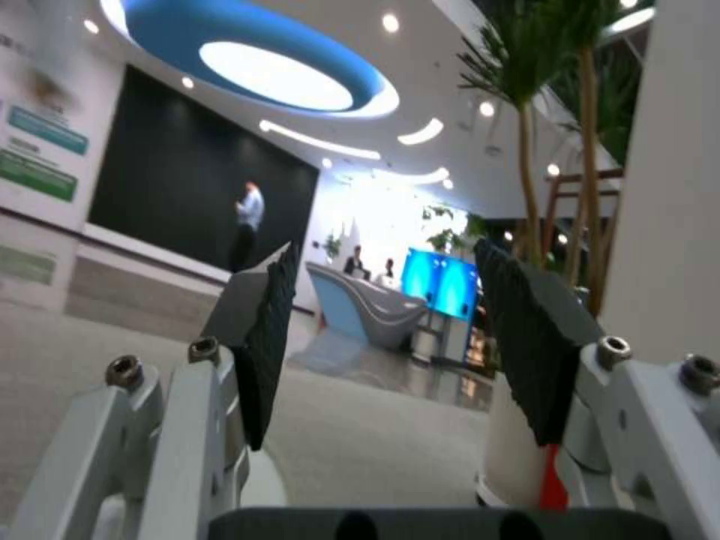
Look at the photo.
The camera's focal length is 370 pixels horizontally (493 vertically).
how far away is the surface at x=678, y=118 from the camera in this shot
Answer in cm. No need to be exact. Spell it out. One hundred ten centimetres.
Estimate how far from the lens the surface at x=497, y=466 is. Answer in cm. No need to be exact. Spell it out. One hundred sixty-five centimetres.
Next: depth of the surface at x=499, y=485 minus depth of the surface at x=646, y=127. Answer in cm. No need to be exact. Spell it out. Forty-five centimetres.
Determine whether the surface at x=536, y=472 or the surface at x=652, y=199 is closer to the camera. The surface at x=652, y=199.
